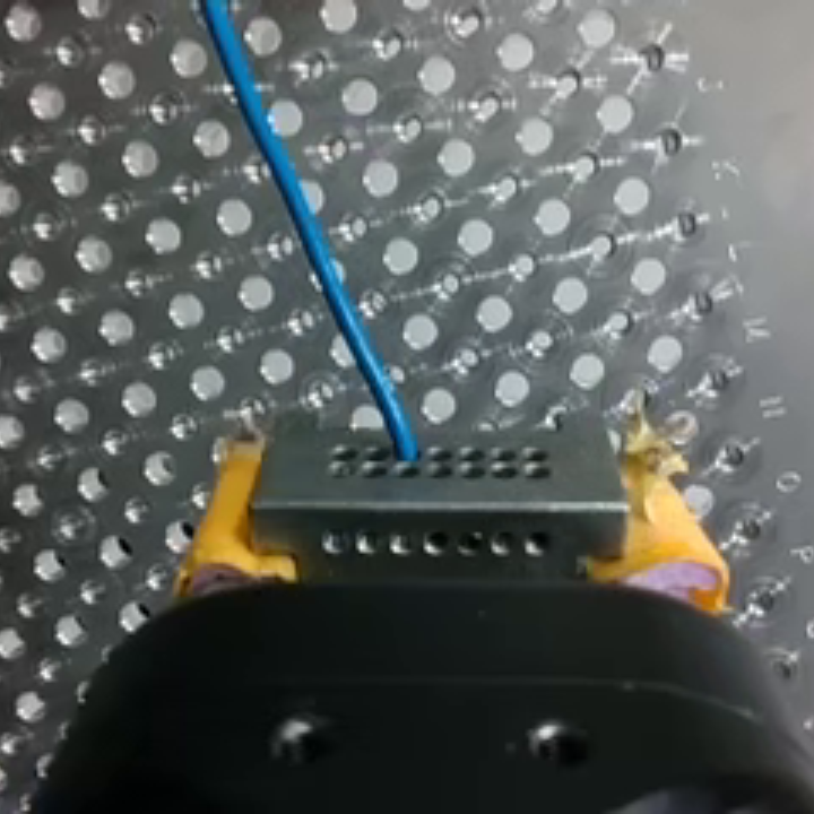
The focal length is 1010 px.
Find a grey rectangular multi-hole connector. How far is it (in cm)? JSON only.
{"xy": [503, 507], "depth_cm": 11.7}
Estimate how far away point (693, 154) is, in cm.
25.0
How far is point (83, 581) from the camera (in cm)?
29.2
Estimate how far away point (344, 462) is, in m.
0.124
